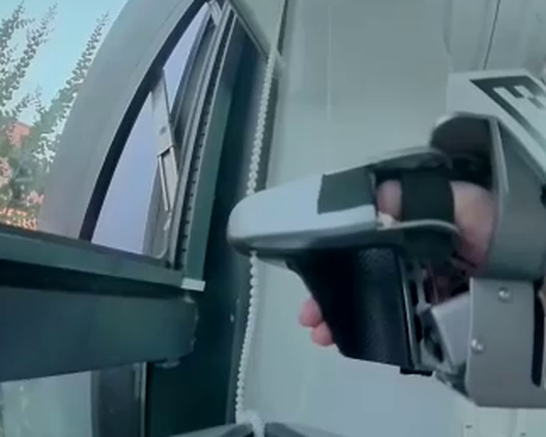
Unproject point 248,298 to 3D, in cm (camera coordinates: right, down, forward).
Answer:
(-2.6, 8.5, 26.3)

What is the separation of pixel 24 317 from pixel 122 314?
3.15 inches

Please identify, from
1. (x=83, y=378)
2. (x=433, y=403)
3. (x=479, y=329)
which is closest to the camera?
(x=479, y=329)

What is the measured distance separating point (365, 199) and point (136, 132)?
1.390ft

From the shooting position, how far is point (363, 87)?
12.76 inches

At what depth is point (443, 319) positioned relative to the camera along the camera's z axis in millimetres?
82

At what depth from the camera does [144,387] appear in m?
0.26

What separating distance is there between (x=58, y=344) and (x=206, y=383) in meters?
0.16

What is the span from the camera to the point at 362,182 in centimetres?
10.3

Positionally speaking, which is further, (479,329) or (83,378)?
(83,378)

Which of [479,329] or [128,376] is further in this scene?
[128,376]

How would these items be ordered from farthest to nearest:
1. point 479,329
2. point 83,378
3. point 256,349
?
point 83,378 > point 256,349 > point 479,329

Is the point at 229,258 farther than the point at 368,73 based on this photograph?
No

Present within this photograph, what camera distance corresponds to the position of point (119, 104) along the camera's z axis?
389mm

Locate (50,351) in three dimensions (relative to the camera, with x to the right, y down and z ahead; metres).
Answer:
(-0.152, 0.078, 0.120)

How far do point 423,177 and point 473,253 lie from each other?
0.04m

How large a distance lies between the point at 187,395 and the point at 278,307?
15.2cm

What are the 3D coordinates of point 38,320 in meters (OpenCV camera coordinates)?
(-0.153, 0.055, 0.119)

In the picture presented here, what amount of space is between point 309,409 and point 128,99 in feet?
1.68

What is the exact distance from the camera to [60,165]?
319 mm

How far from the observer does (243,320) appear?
0.25 m

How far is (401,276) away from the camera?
0.423ft

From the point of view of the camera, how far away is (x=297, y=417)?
0.711 ft
